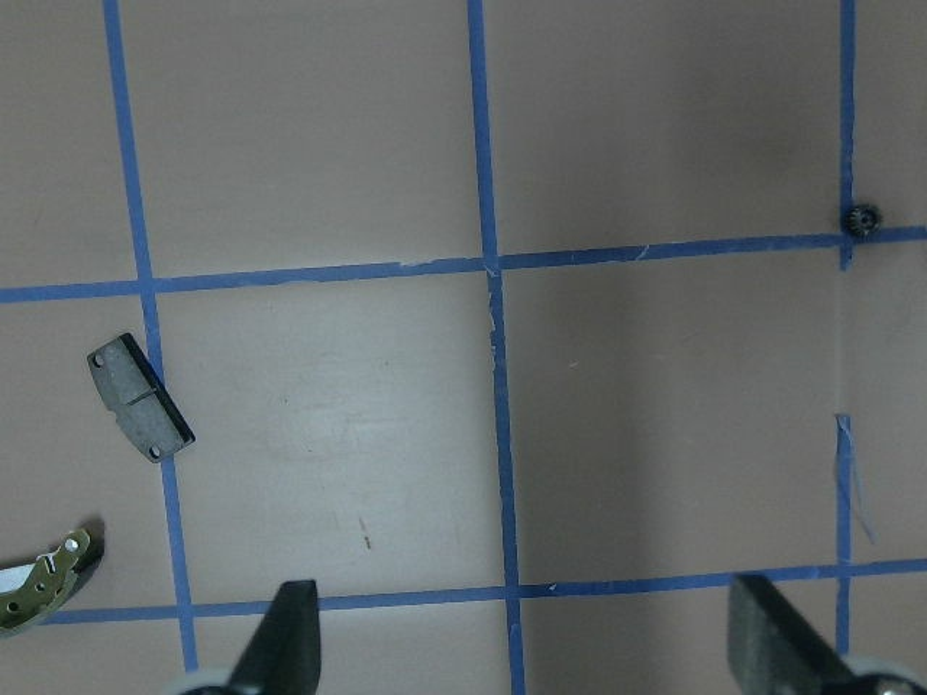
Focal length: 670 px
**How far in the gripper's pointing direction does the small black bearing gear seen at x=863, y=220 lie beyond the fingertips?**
Around 311 millimeters.

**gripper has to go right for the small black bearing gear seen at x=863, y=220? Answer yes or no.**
Yes.

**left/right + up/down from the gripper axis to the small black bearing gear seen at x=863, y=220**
254 millimeters right / 111 millimeters up.

